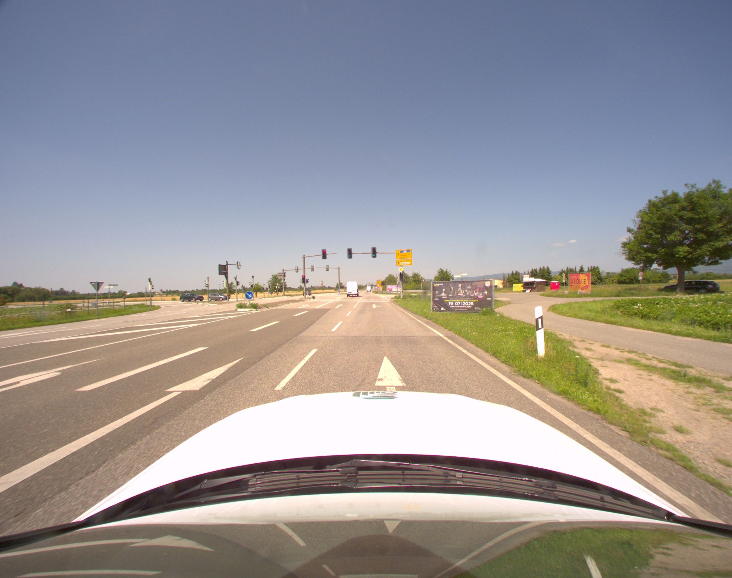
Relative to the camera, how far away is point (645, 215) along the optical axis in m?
30.1

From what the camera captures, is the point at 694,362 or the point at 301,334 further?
the point at 301,334

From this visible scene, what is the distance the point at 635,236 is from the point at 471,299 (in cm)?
3095

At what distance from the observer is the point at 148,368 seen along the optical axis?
5.46 metres

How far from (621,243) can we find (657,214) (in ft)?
24.4

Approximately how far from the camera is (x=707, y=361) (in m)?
5.41

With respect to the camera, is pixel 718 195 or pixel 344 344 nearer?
pixel 344 344

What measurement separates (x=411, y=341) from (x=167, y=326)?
35.3 feet

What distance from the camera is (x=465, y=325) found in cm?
1023

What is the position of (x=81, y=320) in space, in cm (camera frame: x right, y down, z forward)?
(-1872, 210, 1767)

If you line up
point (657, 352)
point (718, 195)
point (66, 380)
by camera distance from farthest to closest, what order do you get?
point (718, 195), point (657, 352), point (66, 380)

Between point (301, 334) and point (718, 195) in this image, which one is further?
point (718, 195)

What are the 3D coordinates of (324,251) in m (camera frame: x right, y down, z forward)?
(-6.45, -4.99, 38.31)

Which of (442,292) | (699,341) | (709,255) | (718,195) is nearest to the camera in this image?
(699,341)

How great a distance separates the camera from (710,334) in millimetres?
7735

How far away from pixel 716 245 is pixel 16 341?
159 ft

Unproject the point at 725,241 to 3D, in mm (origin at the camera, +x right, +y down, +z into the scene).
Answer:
(33719, -4314, 26065)

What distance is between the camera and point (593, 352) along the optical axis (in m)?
6.52

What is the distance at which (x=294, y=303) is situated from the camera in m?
28.3

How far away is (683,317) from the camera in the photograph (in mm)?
10284

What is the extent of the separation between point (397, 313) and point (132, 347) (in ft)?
41.8

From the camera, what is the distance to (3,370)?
214 inches

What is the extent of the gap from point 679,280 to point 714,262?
170 inches
